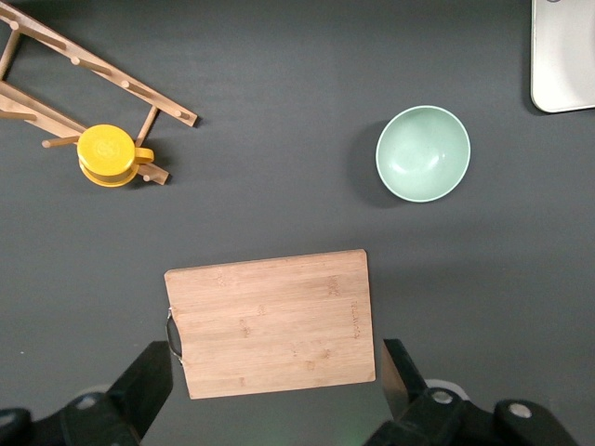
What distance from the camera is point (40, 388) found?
0.641 metres

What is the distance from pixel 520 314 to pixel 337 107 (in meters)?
0.470

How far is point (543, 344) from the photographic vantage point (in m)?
0.629

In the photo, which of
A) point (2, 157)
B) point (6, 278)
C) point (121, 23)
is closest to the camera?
point (121, 23)

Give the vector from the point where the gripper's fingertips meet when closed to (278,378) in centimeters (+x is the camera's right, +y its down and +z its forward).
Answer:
(-2.8, 20.3, 46.2)

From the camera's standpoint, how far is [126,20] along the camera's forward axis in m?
0.519

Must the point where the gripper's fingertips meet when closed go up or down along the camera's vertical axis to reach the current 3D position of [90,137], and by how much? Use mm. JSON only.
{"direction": "up", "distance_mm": 174}

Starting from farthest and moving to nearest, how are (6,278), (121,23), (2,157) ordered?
(6,278) → (2,157) → (121,23)

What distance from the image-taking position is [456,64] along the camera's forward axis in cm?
53.4

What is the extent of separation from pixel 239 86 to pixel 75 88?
0.808 ft

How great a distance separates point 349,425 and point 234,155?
1.715 feet

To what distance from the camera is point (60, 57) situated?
0.528 m

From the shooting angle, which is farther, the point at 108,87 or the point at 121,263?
the point at 121,263

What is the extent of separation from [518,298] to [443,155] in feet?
0.943

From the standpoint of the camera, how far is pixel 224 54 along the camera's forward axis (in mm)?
529

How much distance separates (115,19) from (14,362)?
1.971 feet

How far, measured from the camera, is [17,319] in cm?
61.3

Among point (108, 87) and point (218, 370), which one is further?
point (218, 370)

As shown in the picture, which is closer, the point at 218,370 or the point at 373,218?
the point at 373,218

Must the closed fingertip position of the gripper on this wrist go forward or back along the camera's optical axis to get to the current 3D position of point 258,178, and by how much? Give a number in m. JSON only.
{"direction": "forward", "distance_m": 0.403}

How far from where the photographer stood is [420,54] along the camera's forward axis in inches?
20.91

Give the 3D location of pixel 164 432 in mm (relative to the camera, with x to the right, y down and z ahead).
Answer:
(-252, 381, 661)

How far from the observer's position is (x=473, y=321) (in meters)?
0.620

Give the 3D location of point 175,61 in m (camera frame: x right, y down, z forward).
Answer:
(-0.185, -0.245, 0.531)

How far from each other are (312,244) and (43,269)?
45.1 cm

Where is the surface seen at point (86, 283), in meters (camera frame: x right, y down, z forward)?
(-0.359, 0.096, 0.602)

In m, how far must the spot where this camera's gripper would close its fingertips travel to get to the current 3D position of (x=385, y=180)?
0.410
